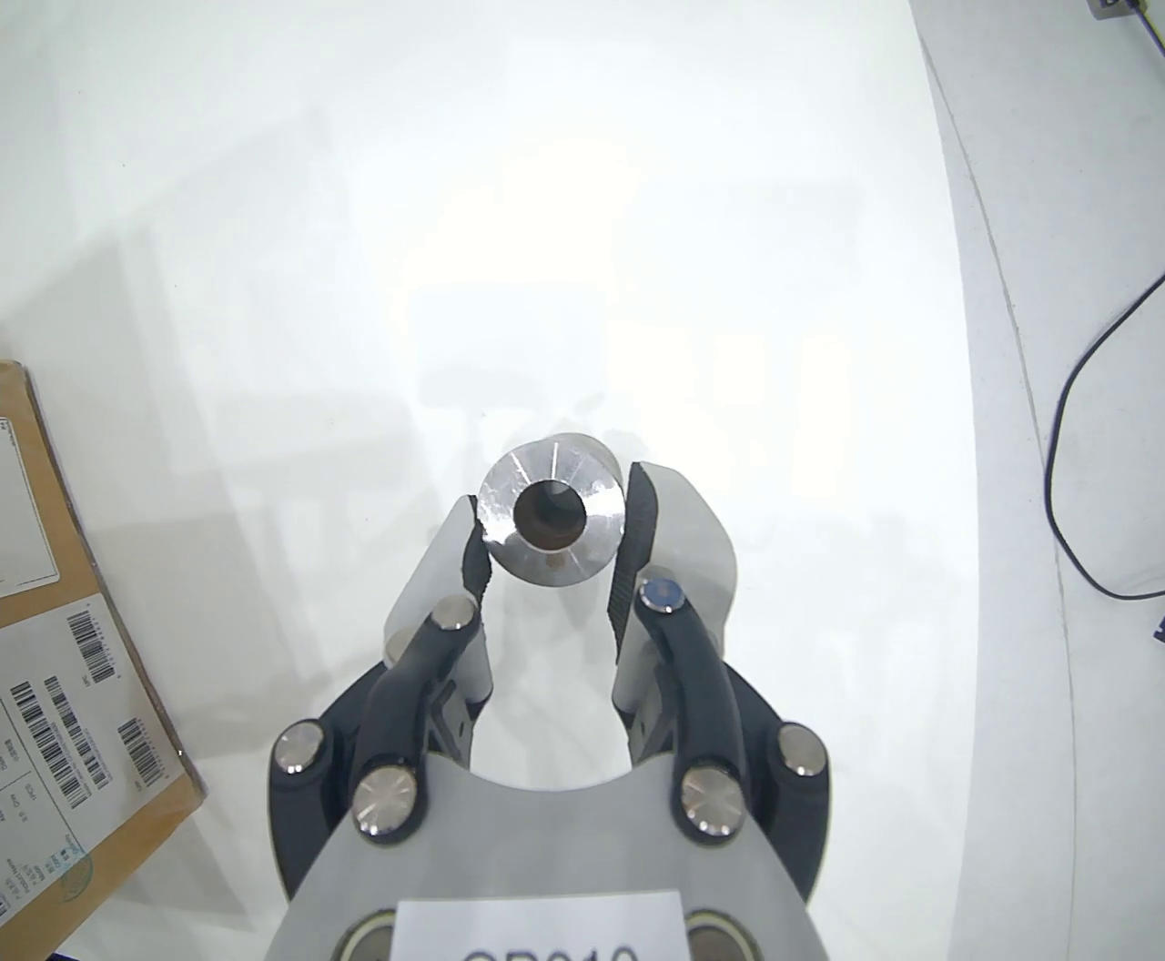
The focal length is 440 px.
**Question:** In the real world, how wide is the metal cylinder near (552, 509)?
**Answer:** 3.5cm

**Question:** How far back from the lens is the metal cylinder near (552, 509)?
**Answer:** 11.0cm

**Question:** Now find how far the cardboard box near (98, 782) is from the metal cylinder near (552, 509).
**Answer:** 24.3cm

